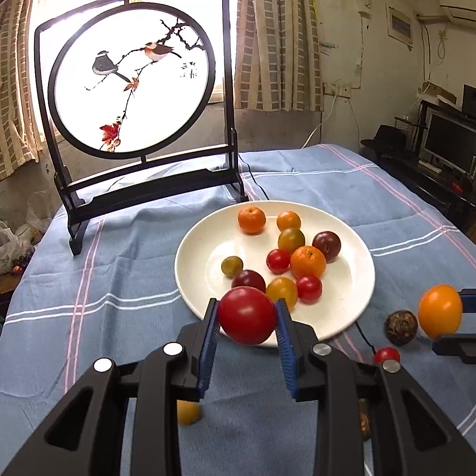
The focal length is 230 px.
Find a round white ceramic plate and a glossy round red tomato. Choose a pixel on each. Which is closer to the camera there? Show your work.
Round white ceramic plate: pixel (196, 264), depth ~ 30.1 cm
Glossy round red tomato: pixel (247, 315), depth ~ 10.3 cm
Depths: 10.3 < 30.1
Closer to the camera: glossy round red tomato
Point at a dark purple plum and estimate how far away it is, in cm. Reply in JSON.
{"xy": [326, 246], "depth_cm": 29.4}
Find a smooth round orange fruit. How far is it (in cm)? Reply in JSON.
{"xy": [439, 311], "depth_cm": 10.2}
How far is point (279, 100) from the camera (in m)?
0.836
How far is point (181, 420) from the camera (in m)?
0.153
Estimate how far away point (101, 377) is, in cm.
5.7
